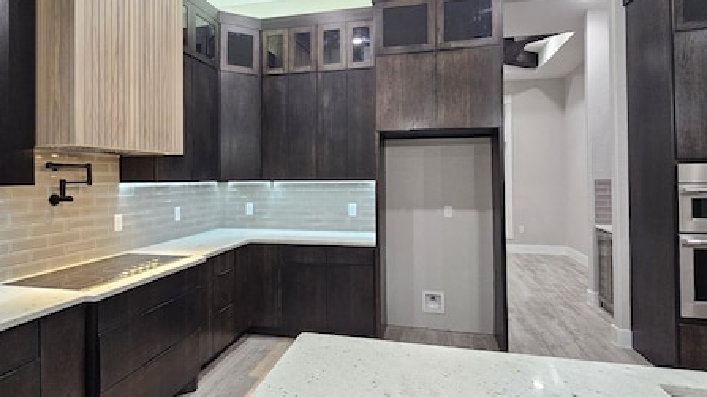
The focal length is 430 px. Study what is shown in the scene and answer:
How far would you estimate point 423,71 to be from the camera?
340 cm

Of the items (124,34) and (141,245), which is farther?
(141,245)

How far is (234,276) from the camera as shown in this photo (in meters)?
3.41

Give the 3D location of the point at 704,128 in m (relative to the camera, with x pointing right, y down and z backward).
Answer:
(2.24, -0.46, -2.90)

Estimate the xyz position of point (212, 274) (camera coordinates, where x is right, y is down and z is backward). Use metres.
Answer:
(-1.02, 0.54, -3.05)

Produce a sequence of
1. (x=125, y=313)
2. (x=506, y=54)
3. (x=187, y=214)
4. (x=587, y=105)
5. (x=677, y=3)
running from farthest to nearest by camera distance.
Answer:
(x=506, y=54) > (x=587, y=105) > (x=187, y=214) > (x=677, y=3) > (x=125, y=313)

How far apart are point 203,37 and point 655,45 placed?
11.0 feet

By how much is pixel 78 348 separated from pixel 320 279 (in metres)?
1.94

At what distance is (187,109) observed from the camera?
3115 millimetres

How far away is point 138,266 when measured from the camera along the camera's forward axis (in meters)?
2.46

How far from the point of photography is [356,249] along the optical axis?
3519mm

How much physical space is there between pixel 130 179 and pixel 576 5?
14.2 ft

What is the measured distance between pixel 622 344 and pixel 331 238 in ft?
8.32

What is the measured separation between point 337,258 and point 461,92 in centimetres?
165

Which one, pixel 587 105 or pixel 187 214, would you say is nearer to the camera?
pixel 187 214

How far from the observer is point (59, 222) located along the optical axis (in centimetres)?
237

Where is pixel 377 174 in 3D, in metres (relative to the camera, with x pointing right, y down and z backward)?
(0.18, -0.21, -3.60)

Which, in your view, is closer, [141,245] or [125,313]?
[125,313]

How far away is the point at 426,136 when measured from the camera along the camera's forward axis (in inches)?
151

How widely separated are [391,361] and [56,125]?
6.28 ft

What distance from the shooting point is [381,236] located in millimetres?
3662

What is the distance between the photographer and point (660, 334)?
3.23 meters

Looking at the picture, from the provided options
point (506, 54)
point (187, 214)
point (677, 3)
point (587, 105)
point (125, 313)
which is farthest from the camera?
point (506, 54)
